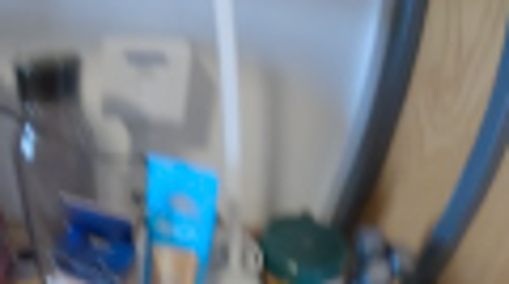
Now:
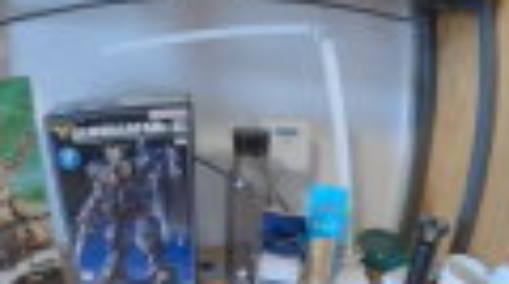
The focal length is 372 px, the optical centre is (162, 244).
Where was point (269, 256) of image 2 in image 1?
[66, 279]
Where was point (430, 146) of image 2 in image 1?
[402, 104]
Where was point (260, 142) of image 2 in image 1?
[61, 80]
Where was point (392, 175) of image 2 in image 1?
[334, 137]
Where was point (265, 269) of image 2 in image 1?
out of view
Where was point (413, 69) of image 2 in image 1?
out of view
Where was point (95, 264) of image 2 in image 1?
out of view
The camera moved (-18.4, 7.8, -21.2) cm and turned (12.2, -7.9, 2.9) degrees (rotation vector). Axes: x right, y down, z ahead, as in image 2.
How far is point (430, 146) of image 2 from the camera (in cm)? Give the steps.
In image 1: (402, 104)
Lens distortion: too large to triangulate
Depth ≈ 56.5 cm
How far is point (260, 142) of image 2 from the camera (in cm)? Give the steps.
In image 1: (61, 80)
Lens distortion: too large to triangulate
Depth ≈ 48.7 cm
